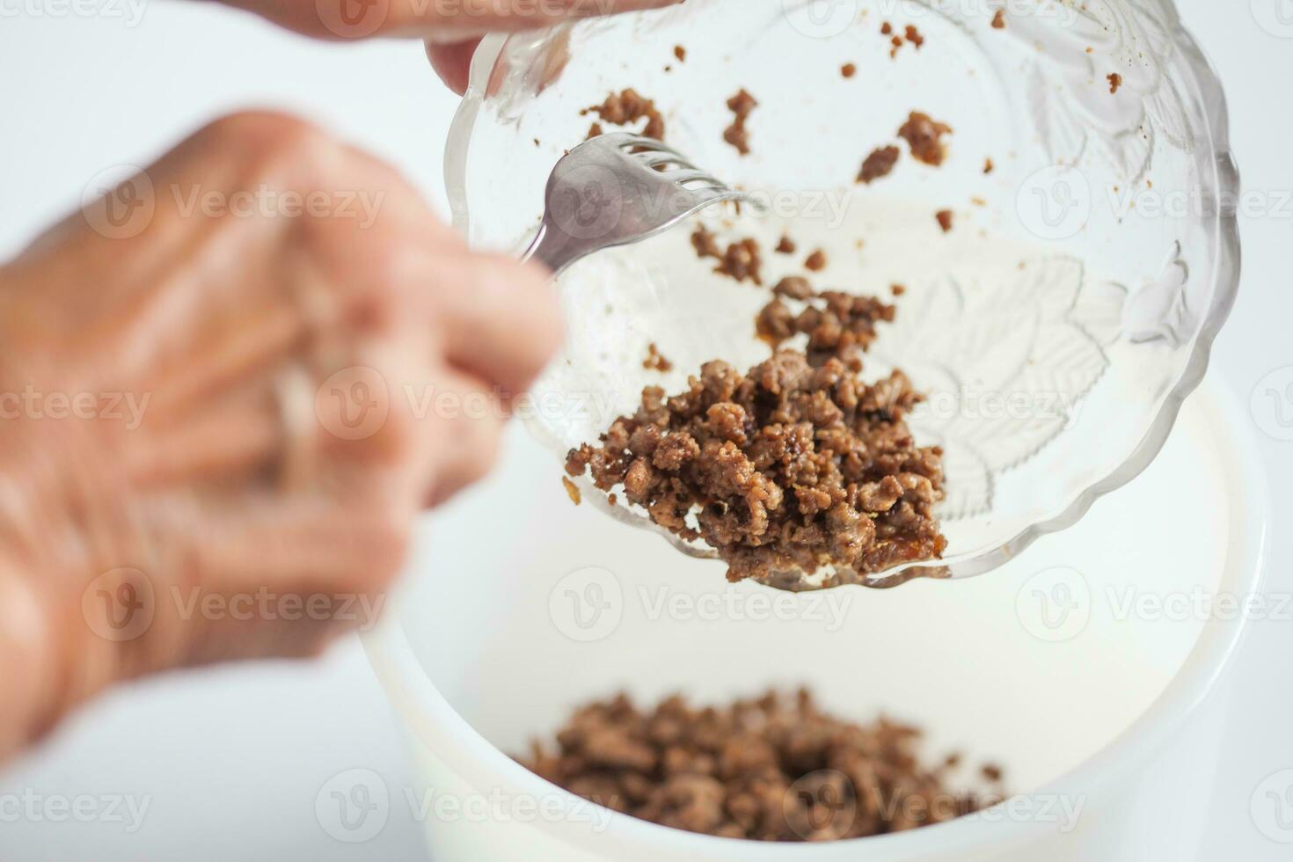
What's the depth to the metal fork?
52.2 cm.
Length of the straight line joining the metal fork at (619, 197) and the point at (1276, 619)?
28.6 cm.
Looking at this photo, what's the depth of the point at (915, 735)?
63.6 cm.
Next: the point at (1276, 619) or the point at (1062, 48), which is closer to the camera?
The point at (1062, 48).
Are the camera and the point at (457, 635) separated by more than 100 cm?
No.
